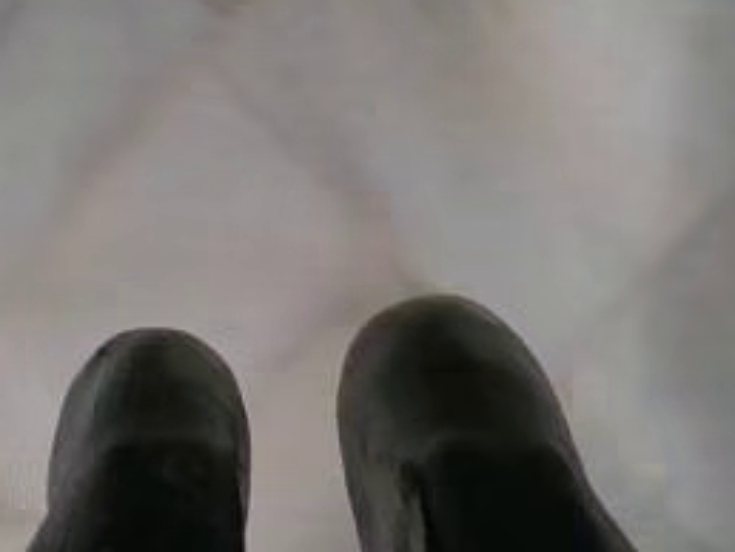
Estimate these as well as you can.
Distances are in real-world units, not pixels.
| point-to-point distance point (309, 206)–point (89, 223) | 5 inches |
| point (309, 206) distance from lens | 27 inches |
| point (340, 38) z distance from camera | 28 inches |
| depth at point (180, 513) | 3 inches |
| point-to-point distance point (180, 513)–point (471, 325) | 2 inches |
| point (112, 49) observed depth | 28 inches |
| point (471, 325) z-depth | 4 inches |
